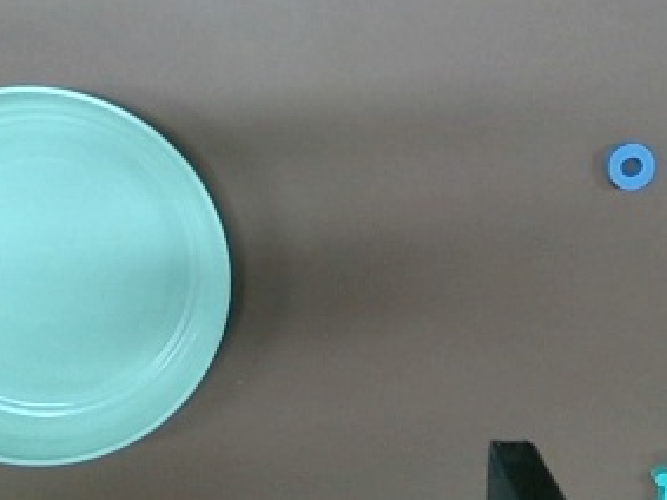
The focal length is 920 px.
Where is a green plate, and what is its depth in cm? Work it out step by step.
Position in the image: (31, 253)
Opposite edges: (32, 88), (32, 463)
Size in the image = 463 - 88 = 375 px
True size ≈ 19.7 cm
Distance from the camera = focal length * true size / size in the image = 920 * 19.7 / 375 = 48.3 cm
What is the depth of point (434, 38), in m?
0.475
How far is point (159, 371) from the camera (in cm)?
48.3
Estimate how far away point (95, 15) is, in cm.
46.9
